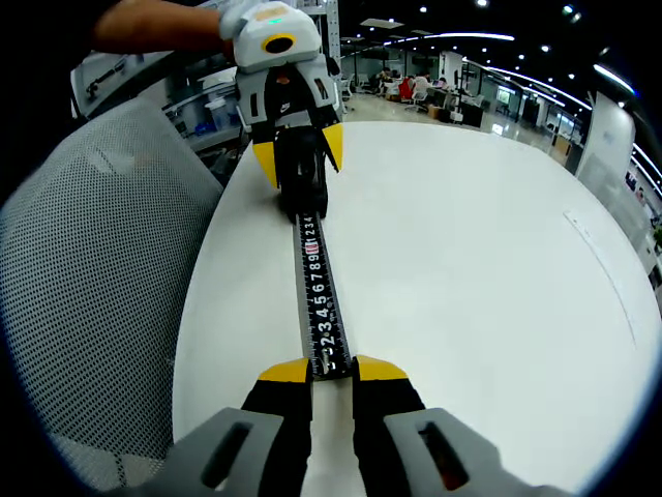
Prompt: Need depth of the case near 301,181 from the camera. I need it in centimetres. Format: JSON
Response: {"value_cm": 19}

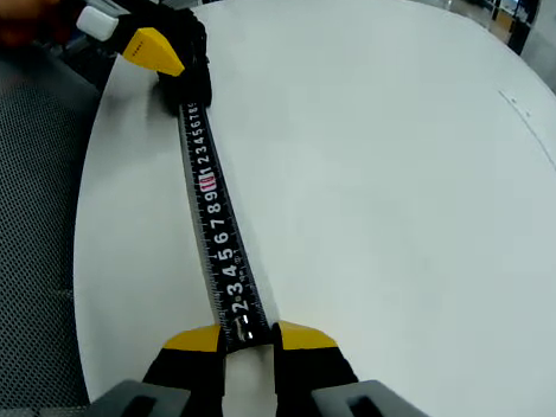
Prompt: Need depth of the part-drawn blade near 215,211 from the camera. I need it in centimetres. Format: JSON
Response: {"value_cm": 15}

